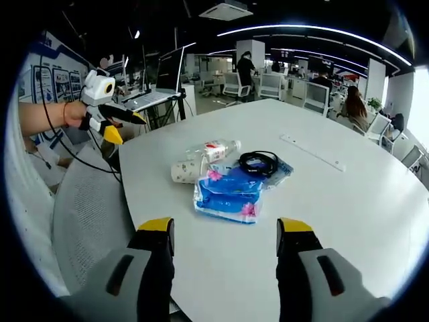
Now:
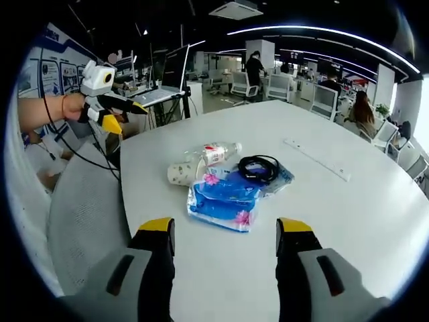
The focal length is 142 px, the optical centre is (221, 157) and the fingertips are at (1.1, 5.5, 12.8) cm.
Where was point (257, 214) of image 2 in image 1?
[262, 206]
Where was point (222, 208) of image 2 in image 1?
[228, 202]
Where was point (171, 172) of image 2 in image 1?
[175, 171]
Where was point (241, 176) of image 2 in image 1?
[243, 171]
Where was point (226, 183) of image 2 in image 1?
[229, 178]
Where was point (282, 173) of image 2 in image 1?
[281, 166]
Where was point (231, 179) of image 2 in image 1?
[233, 174]
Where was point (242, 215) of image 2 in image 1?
[247, 207]
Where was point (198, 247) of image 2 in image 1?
[206, 241]
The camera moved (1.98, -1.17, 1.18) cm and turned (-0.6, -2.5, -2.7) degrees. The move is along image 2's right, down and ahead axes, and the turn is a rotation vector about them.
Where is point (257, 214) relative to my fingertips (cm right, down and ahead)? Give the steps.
Same point in image 1: (262, 206)
Lens distortion: small
Without the rotation = (262, 206) rotated by (0.6, 2.5, 2.7) degrees = (266, 207)
Parallax in x = 266 - 257 = 9 px, too small to triangulate
Estimated depth: about 27.9 cm
Right of the camera: about 7.7 cm
Down from the camera: about 12.3 cm
Offset = (right, down, depth) - fingertips = (7.7, 12.3, 27.9) - (1.1, 5.5, 12.8) = (6.6, 6.8, 15.1) cm
If I closed now, would that point be between the fingertips? no
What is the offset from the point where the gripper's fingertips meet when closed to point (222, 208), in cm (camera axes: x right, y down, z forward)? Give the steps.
Same point in image 1: (228, 202)
Lens distortion: small
Without the rotation = (228, 202) rotated by (0.6, 2.5, 2.7) degrees = (232, 201)
Parallax in x = 232 - 222 = 10 px
Pixels from centre = 232 - 221 = 11 px
Depth = (focal length * move right - pixels from centre * move ahead) / parallax = (142 * 1.98 - 11 * 1.18) / 10 = (281.16 - 12.98) / 10 = 268.18 / 10 = 26.8 cm
Right of the camera: about 0.1 cm
Down from the camera: about 10.3 cm
Offset = (right, down, depth) - fingertips = (0.1, 10.3, 26.8) - (1.1, 5.5, 12.8) = (-1.0, 4.8, 14.0) cm
If I closed now, would that point be between the fingertips? no
